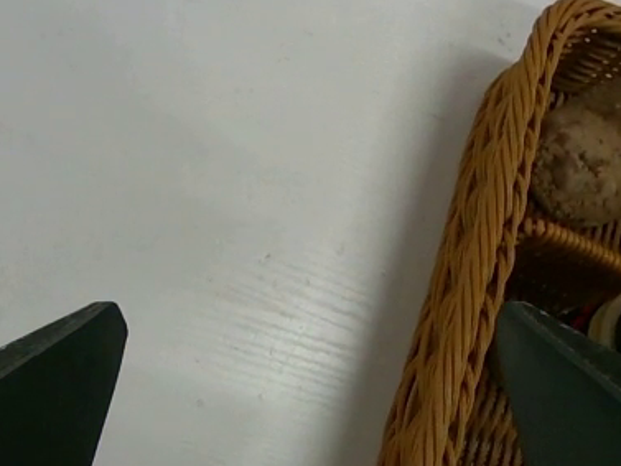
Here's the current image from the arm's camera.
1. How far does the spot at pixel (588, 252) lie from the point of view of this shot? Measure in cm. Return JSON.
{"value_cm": 25.5}
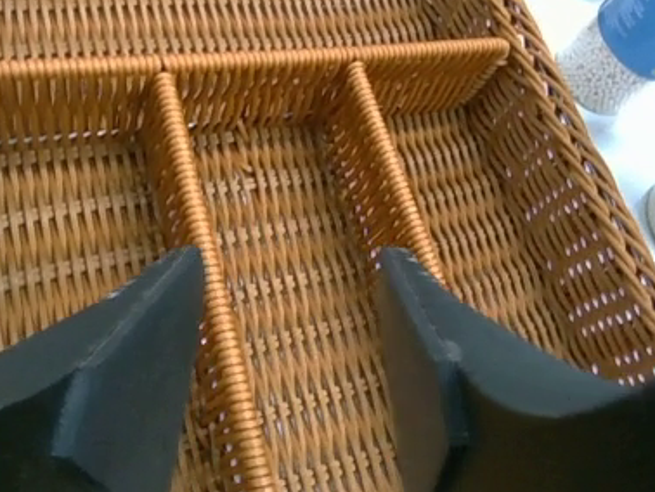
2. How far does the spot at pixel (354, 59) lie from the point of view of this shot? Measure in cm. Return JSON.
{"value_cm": 28.7}
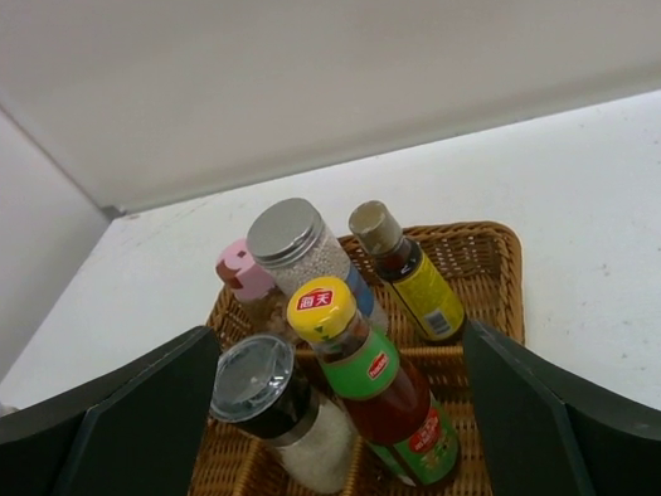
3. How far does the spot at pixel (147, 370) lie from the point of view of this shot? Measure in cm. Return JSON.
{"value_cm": 10.5}
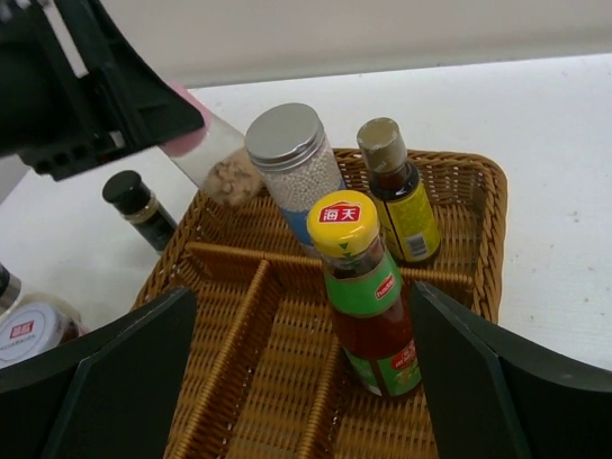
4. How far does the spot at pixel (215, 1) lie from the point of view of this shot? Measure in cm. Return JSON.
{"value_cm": 63.5}
